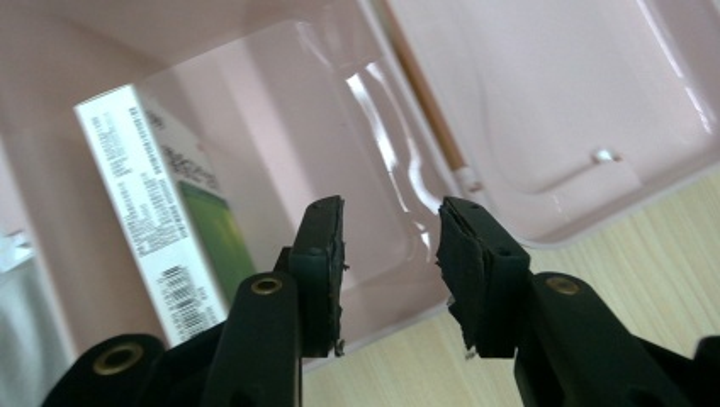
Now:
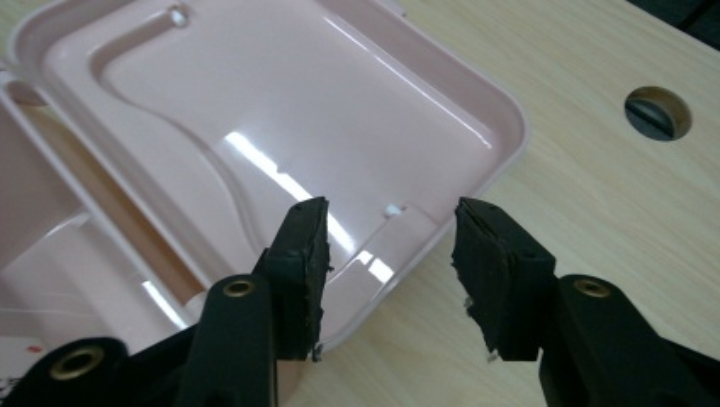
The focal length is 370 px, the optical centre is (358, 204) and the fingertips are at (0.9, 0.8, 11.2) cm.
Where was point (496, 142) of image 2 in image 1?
[716, 128]
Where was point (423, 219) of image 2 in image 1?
[631, 175]
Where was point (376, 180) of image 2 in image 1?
[591, 122]
